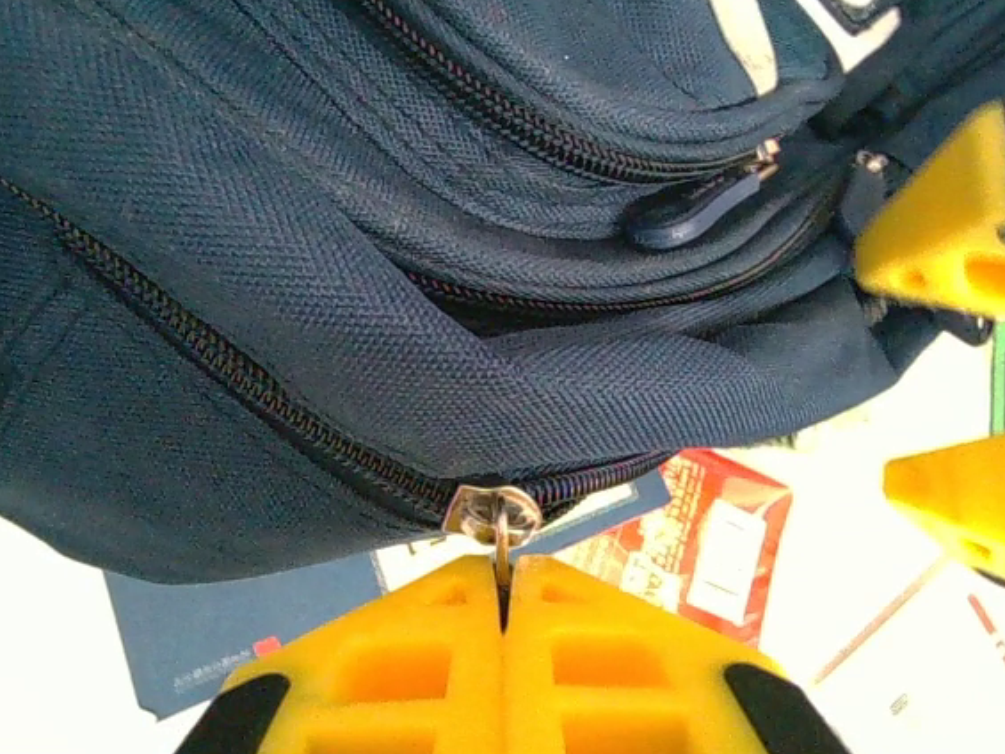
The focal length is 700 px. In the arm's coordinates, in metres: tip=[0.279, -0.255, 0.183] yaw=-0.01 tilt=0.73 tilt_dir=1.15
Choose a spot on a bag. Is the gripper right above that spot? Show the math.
Bag: at (420, 127)
Spot straight below the gripper: (352, 530)
Error right in the picture ≈ -0.015 m (as if seen from straight overhead; perspective puts the point's pixel right of the landing spot)
Error up in the picture ≈ 0.061 m
Picture right, in the arm's axes = (cos(yaw), sin(yaw)) = (cos(-0.01), sin(-0.01)) = (1.000, -0.010)
Picture up, in the arm's axes = (-sin(yaw), cos(yaw)) = (0.010, 1.000)
Move = error right · picture right + error up · picture up = -0.015 · (1.000, -0.010) + 0.061 · (0.010, 1.000) = (-0.014, 0.061) m
New position = tip + move = (0.279, -0.255) + (-0.014, 0.061) = (0.265, -0.194) m
Distance to move = √((-0.014)² + 0.061²) = 0.063 m
Lined up (within 0.02 m)? 0.063 ≥ 0.02, so no
